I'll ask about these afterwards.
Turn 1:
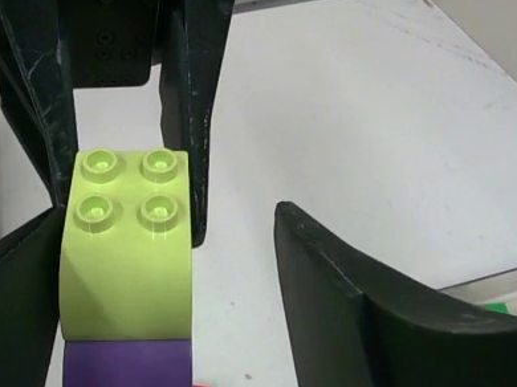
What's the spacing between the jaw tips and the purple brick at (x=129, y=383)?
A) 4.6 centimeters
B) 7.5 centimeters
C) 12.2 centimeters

A) 4.6 centimeters

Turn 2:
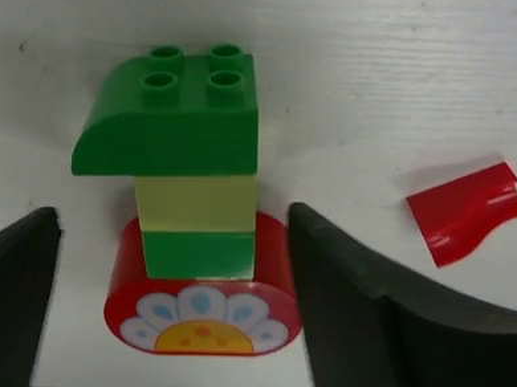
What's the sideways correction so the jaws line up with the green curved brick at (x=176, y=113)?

right 0.2 centimeters

